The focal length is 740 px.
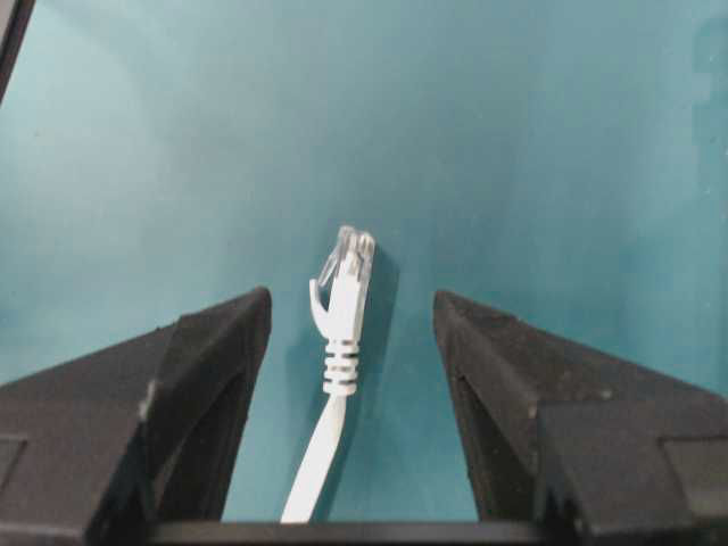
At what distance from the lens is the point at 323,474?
17.2 centimetres

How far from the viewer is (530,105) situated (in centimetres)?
18.2

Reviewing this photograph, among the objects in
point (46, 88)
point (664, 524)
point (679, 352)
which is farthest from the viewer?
point (46, 88)

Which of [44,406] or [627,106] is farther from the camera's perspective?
[627,106]

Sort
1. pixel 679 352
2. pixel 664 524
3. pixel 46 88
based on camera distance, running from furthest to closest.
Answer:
pixel 46 88
pixel 679 352
pixel 664 524

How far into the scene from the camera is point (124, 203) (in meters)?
0.189

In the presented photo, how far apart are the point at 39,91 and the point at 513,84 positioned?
0.124 metres

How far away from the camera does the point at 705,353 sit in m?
0.170

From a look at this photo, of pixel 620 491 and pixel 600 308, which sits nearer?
pixel 620 491

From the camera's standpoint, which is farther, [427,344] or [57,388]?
[427,344]

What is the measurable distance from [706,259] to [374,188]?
3.15 inches

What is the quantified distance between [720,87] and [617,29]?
2.8 cm

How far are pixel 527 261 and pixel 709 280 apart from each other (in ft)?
0.137

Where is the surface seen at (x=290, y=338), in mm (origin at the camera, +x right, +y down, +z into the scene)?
(-17, 13, 181)

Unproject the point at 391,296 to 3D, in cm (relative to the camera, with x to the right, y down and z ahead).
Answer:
(0.8, 0.3, 18.0)

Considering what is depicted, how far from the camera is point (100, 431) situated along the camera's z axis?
0.247 ft

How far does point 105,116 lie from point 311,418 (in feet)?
0.311

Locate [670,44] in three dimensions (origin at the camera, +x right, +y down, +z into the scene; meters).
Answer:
(0.076, -0.058, 0.180)

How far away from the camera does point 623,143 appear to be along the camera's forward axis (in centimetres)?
17.8

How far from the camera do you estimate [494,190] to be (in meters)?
0.180

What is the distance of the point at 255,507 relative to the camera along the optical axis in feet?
0.579

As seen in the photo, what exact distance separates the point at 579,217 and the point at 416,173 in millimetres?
41

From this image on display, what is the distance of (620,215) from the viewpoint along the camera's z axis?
0.176m
